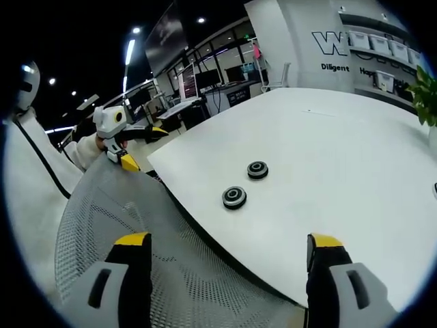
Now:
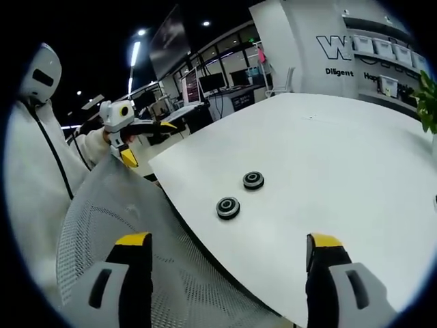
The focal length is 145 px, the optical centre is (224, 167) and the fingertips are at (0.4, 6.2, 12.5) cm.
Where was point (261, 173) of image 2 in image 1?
[265, 163]
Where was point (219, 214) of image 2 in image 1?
[225, 203]
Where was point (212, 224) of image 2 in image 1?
[218, 214]
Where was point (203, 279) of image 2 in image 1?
[207, 276]
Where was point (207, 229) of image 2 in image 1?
[213, 220]
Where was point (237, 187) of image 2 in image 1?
[242, 176]
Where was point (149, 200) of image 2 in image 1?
[148, 198]
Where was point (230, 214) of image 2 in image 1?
[237, 204]
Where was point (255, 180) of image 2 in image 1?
[259, 169]
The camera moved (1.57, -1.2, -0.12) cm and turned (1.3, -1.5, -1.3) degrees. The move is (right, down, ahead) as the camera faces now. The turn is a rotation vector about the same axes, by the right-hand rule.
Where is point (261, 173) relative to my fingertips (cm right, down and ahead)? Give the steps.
Same point in image 1: (265, 163)
Lens distortion: small
With the camera's turn undone = (265, 163) rotated by (-1.3, 1.5, 1.3) degrees = (269, 167)
Disparity in x = 269 - 261 = 8 px, too small to triangulate
Estimated depth ~ 29.4 cm
Right of the camera = (x - centre x) * depth / focal length = (261 - 224) * 29.4 / 145 = 7.5 cm
Down from the camera = (y - centre y) * depth / focal length = (173 - 167) * 29.4 / 145 = 1.2 cm
From the fingertips = (right, down, depth) - fingertips = (7.5, 1.2, 29.4) - (0.4, 6.2, 12.5) = (7.1, -5.0, 16.9) cm
If I closed now, would that point be between the fingertips? no
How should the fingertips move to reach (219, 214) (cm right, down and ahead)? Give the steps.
Same point in image 1: (225, 203)
Lens distortion: small
With the camera's turn undone = (225, 203) rotated by (-1.3, 1.5, 1.3) degrees = (228, 207)
Disparity in x = 228 - 219 = 9 px, too small to triangulate
Estimated depth ~ 24.6 cm
Right of the camera ~ -0.9 cm
Down from the camera ~ 8.2 cm
From the fingertips = (right, down, depth) - fingertips = (-0.9, 8.2, 24.6) - (0.4, 6.2, 12.5) = (-1.3, 2.0, 12.1) cm
If I closed now, would that point be between the fingertips? no
